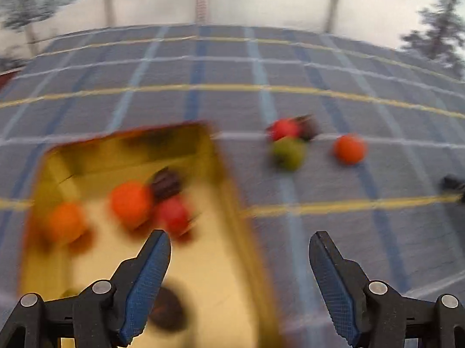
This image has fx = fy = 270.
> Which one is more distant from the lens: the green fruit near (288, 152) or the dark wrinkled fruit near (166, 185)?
the green fruit
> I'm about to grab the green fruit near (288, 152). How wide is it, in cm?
3.5 centimetres
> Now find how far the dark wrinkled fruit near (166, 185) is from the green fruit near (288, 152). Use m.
0.124 metres
